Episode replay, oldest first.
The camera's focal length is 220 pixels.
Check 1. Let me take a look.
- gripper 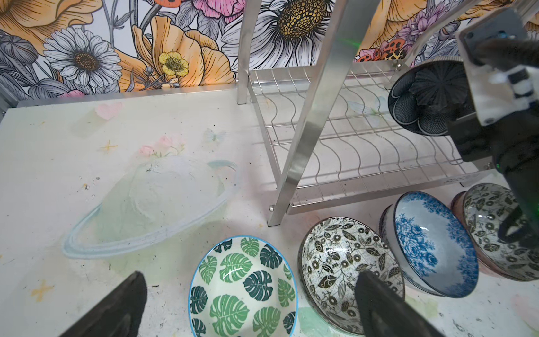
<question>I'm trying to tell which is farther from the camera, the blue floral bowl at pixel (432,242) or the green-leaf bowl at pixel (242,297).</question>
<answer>The blue floral bowl.</answer>
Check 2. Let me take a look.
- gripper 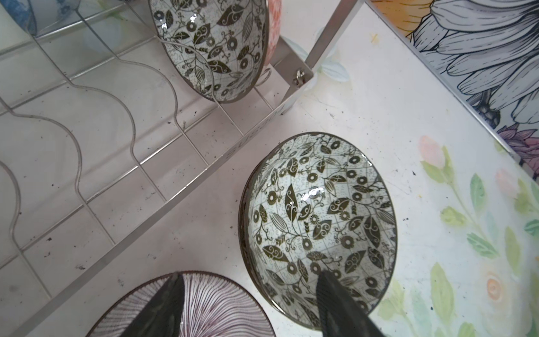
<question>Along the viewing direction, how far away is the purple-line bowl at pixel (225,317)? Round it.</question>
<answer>~15 cm.</answer>
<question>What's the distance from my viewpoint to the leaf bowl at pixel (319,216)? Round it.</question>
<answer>~20 cm.</answer>
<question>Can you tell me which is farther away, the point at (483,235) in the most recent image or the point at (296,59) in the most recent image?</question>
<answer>The point at (483,235) in the most recent image.</answer>
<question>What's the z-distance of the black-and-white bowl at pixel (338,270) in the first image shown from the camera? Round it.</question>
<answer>~31 cm.</answer>
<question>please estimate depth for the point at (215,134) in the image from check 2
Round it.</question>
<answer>~21 cm.</answer>
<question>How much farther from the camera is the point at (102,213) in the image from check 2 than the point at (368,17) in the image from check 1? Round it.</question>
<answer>5 cm.</answer>
